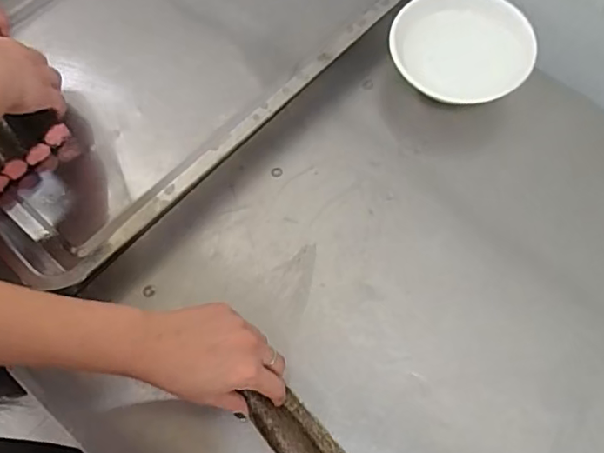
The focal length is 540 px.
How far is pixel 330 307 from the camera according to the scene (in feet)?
1.660

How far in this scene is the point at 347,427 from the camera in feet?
1.509

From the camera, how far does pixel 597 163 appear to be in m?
0.552

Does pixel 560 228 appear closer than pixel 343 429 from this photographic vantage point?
No

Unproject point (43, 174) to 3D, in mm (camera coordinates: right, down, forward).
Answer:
(-273, -53, 579)

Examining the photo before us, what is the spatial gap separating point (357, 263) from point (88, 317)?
0.258 metres

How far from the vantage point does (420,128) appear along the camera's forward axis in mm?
601

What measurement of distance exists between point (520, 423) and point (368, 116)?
35.2cm

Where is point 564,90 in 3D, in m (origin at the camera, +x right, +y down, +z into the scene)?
(0.271, -0.137, 0.584)

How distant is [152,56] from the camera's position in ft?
2.168

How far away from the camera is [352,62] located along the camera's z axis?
662mm

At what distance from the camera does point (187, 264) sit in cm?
52.8

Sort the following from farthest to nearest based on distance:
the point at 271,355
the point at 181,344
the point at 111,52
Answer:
1. the point at 111,52
2. the point at 271,355
3. the point at 181,344

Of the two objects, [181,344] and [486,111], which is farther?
[486,111]

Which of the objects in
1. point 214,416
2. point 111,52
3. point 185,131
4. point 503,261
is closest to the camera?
point 214,416

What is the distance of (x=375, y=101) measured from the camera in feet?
2.070

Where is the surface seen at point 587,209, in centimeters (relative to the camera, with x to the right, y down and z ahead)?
(28.1, -1.4, 54.2)

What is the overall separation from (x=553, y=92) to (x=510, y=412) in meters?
0.334

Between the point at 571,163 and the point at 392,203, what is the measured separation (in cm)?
18.3

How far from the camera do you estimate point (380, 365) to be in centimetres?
48.1

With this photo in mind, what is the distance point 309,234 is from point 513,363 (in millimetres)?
226

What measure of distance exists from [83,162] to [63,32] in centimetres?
19.1
